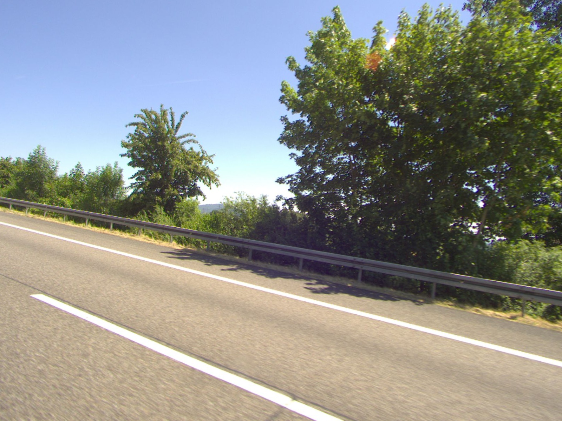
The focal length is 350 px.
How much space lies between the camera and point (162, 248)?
12.6 m

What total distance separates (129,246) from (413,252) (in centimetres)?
966

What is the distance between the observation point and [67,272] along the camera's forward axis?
22.1 feet

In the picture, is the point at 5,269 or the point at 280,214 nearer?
the point at 5,269

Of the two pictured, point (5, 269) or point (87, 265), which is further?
point (87, 265)

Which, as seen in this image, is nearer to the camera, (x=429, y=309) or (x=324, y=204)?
(x=429, y=309)

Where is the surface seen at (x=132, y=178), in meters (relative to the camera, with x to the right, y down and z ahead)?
(-8.16, -1.70, 18.89)

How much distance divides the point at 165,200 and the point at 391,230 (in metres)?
12.2

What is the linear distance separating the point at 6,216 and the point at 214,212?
11284 millimetres

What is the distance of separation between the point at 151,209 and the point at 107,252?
30.8ft

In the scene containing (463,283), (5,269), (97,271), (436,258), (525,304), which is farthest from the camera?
(436,258)

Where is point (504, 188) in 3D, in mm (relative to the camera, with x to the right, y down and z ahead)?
(7939, -731, 12521)

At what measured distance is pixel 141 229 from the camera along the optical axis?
50.0 feet

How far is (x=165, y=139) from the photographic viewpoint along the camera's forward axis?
1869 centimetres

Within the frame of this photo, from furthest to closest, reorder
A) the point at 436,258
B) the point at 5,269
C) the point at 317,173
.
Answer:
the point at 317,173, the point at 436,258, the point at 5,269

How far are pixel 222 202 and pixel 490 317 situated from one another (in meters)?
11.7

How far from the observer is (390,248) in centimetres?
1195

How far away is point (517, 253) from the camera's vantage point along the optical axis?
10.4 metres

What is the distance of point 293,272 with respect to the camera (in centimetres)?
1080

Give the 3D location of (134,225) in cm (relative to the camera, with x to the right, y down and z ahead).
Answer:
(-636, 62, 1492)

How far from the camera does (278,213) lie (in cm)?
1486

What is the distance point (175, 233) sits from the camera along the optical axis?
13633mm

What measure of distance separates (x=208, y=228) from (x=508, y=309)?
11.7 metres
